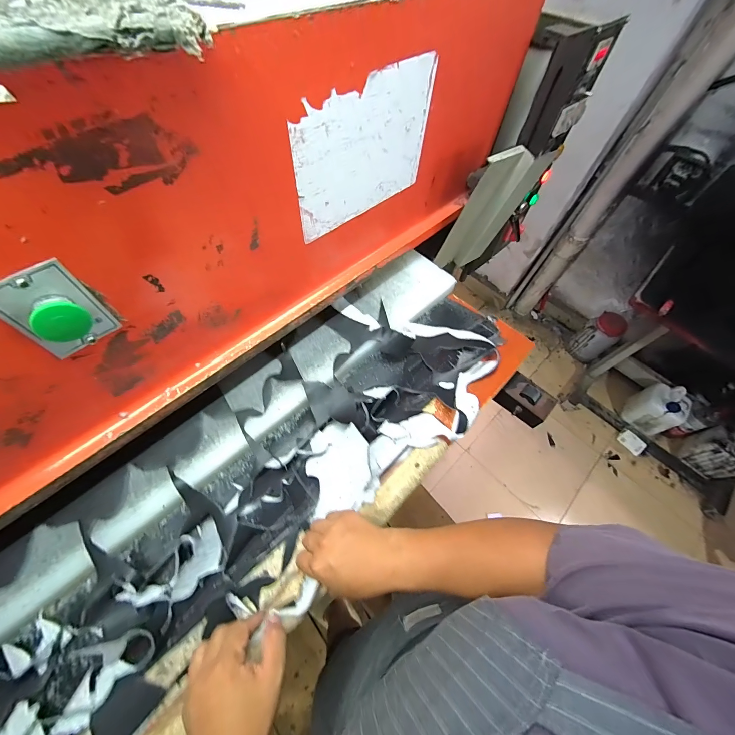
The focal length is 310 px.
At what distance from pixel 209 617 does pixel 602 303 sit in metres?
2.170

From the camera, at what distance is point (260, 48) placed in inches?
10.41

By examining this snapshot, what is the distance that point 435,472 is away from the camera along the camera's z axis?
4.657 feet

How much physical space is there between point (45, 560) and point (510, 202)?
3.181 feet

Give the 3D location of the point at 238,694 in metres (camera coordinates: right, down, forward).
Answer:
(-0.117, 0.297, 0.284)

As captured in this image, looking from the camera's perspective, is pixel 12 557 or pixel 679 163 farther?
pixel 679 163

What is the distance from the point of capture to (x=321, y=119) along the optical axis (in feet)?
1.135

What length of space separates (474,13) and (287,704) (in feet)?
5.273

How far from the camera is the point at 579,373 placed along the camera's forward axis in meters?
1.823

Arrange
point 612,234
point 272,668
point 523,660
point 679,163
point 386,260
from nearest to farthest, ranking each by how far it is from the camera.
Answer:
point 523,660 < point 272,668 < point 386,260 < point 679,163 < point 612,234

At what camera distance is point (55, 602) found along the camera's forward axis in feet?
1.277

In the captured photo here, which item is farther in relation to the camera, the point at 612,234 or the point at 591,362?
the point at 591,362

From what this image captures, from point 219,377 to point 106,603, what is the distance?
306 mm

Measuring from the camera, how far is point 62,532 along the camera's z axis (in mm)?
404

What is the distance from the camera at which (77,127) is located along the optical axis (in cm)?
21.8

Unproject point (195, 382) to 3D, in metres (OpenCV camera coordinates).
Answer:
(-0.245, 0.022, 0.443)

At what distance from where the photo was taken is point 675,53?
102.5cm

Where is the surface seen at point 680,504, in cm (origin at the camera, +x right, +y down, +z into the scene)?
(140.5, 61.7, 140.2)

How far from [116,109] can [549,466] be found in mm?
1816

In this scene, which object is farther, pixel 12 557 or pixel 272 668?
pixel 12 557

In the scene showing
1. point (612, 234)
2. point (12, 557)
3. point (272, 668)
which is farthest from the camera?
point (612, 234)

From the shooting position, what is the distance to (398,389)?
0.549 metres

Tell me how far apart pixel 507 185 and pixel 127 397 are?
735 millimetres
